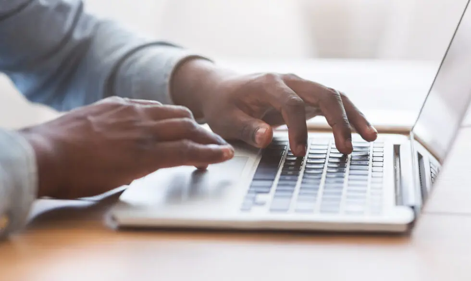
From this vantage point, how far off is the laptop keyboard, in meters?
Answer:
0.648
